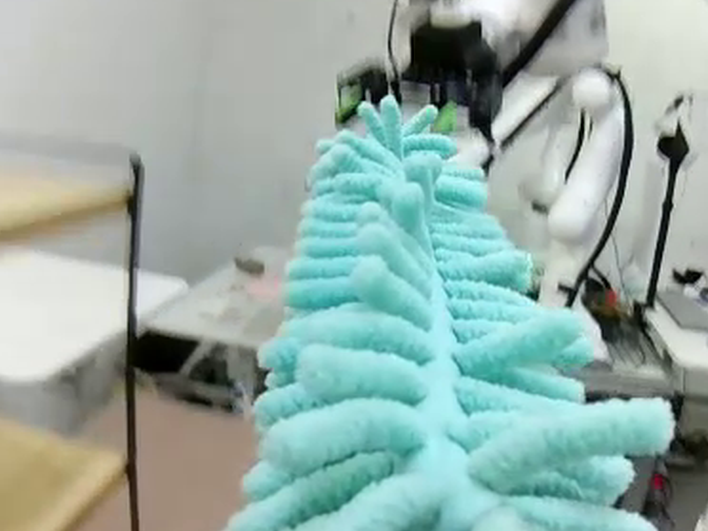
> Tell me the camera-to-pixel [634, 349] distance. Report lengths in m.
Somewhere near 1.84 meters.
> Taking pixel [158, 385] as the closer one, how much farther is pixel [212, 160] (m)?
About 0.78 meters further away.
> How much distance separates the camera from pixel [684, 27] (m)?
2.98 meters from the camera.
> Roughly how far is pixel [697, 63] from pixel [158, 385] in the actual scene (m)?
Around 2.89 meters.
